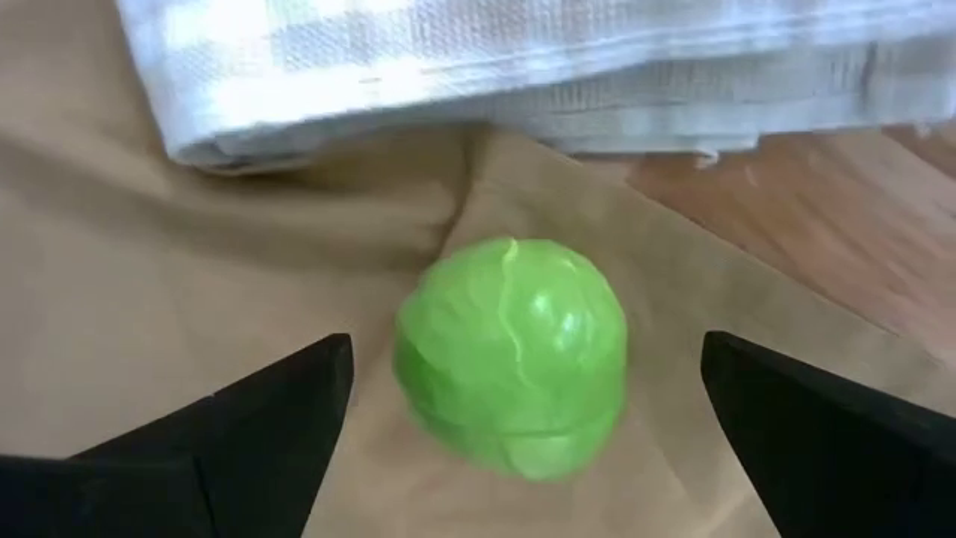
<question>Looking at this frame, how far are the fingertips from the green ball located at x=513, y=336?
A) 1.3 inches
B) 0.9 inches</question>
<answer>B</answer>
